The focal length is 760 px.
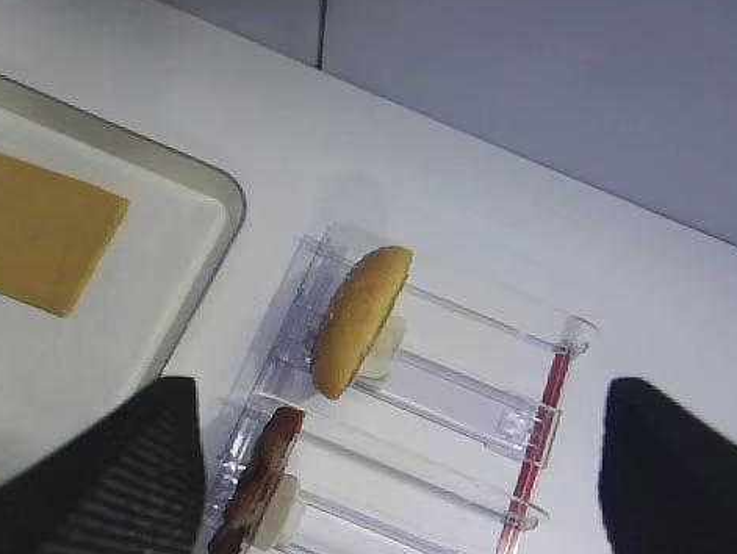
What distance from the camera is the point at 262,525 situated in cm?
39.8

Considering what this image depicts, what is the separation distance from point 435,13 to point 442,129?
0.362 ft

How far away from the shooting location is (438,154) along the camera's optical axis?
0.539 metres

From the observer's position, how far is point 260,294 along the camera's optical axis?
490 mm

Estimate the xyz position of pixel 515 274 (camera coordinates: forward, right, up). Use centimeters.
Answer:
(51.5, 10.0, 0.2)

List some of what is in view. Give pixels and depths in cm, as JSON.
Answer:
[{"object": "meat patty", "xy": [255, 493], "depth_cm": 36.1}, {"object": "bun", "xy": [360, 320], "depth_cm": 39.2}]

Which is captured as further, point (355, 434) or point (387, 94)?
point (387, 94)

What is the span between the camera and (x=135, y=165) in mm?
506

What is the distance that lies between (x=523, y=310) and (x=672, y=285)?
0.111 m

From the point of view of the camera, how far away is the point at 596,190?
0.544 m

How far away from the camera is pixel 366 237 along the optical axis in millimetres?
511

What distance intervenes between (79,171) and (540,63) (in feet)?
0.979

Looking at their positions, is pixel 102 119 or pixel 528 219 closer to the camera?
pixel 102 119

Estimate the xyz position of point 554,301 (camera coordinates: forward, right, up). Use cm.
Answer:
(51.1, 12.6, -1.6)

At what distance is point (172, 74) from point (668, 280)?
37.3 centimetres

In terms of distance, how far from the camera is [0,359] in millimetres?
456

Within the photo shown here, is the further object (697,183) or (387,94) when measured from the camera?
(387,94)

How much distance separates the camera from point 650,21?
39.0 cm
